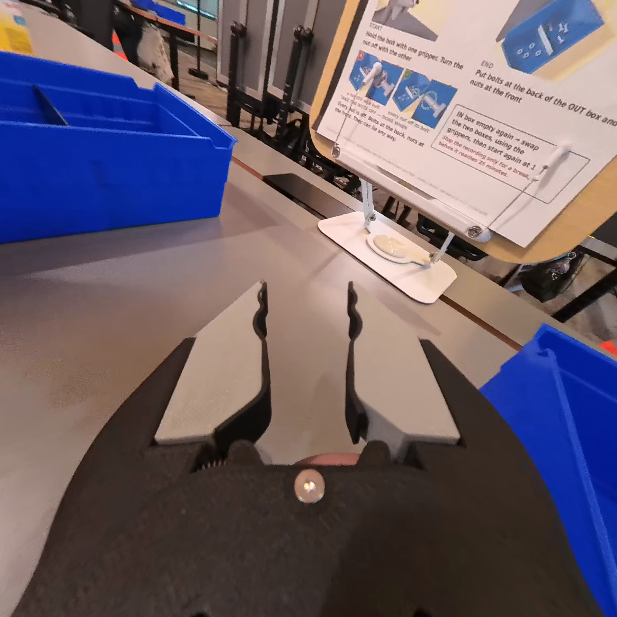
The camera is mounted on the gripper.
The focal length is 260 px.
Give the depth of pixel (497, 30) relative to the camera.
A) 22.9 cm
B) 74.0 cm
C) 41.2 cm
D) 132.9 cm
A)

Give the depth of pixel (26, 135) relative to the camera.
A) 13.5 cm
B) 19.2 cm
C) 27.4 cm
B)

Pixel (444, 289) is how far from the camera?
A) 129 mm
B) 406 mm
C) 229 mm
B)

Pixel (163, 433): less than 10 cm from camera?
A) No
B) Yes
B)

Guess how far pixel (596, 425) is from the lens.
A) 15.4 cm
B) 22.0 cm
B)

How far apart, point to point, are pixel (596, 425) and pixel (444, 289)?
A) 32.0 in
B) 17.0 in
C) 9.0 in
C)

